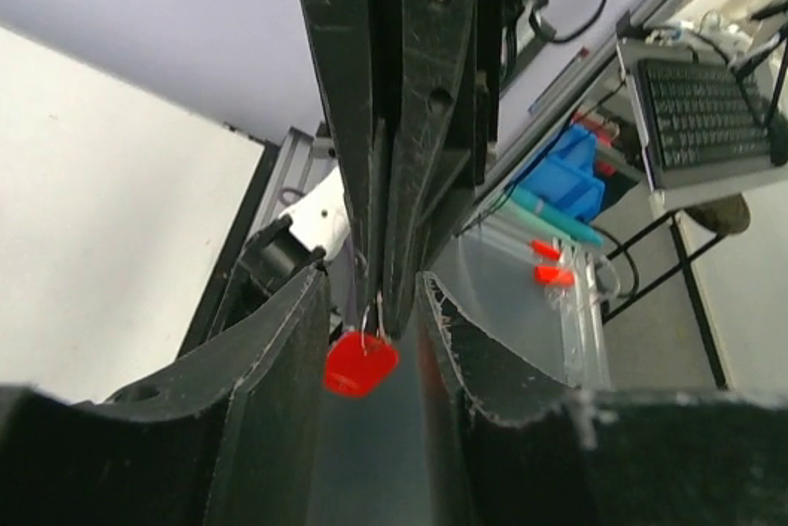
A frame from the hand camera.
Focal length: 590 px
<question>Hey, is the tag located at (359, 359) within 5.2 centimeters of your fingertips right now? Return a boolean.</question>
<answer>False</answer>
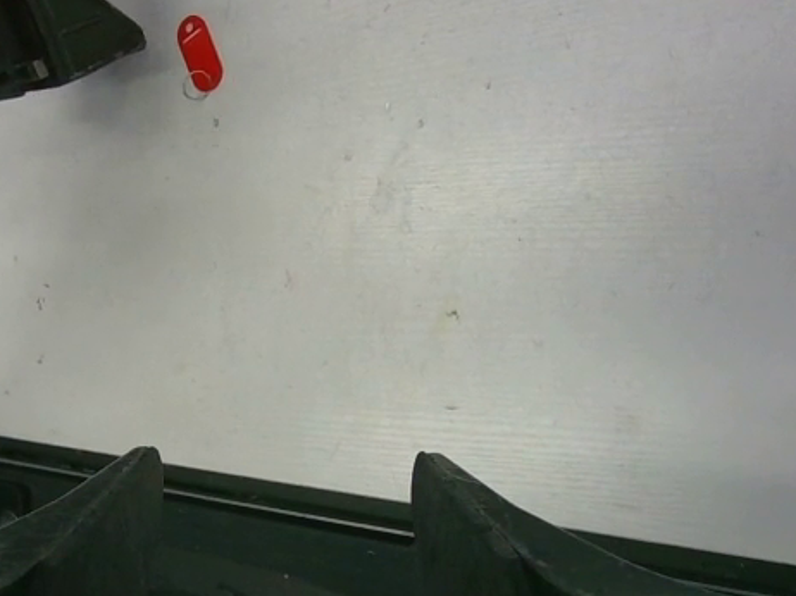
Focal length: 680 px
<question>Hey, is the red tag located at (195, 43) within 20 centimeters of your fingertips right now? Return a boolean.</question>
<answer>False</answer>
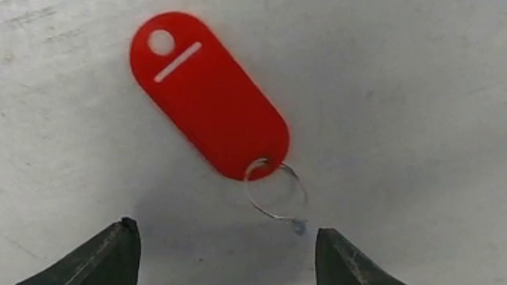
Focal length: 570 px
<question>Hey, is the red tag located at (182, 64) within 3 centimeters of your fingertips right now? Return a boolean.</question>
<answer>False</answer>
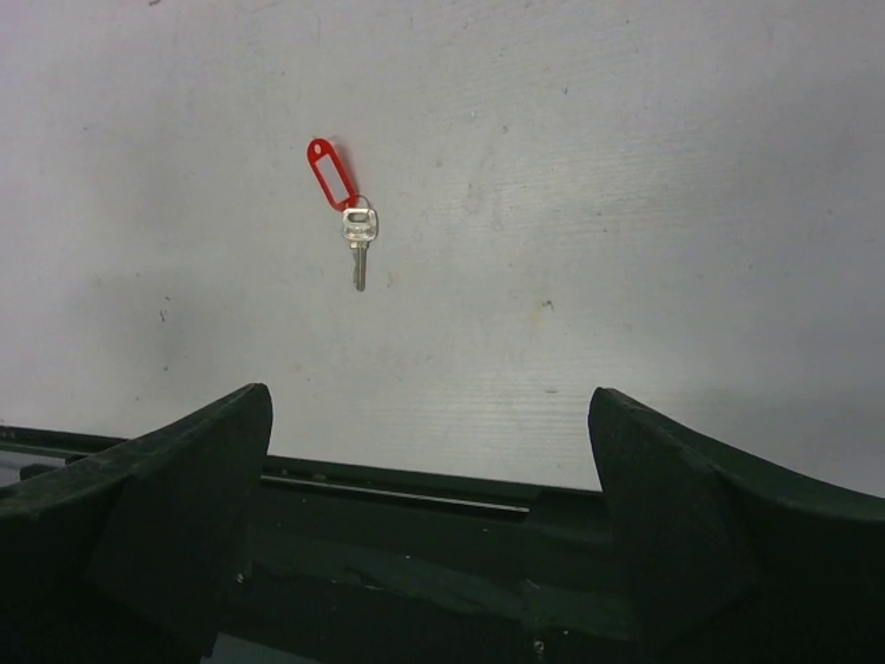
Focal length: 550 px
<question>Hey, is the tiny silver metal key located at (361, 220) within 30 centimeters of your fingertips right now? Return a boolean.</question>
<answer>True</answer>
